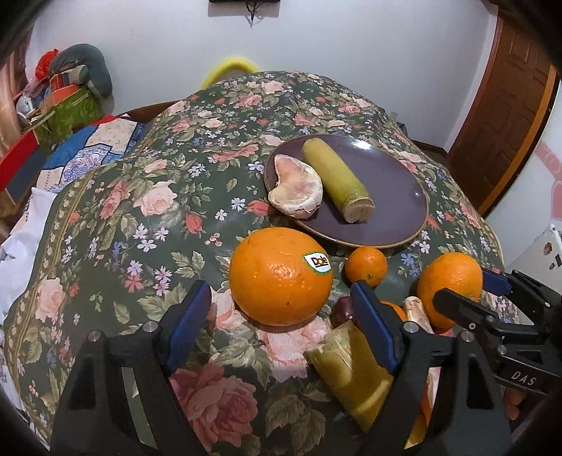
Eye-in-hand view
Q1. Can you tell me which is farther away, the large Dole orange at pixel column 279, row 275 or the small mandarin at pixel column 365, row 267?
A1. The small mandarin.

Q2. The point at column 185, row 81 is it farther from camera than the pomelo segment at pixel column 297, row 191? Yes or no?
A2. Yes.

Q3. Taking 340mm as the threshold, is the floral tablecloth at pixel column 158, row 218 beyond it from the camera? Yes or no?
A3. No.

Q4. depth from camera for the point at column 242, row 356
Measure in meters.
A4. Roughly 0.116m.

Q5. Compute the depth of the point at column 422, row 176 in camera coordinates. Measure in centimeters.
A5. Roughly 28.0cm.

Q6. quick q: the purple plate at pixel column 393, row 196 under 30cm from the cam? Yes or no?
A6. Yes.

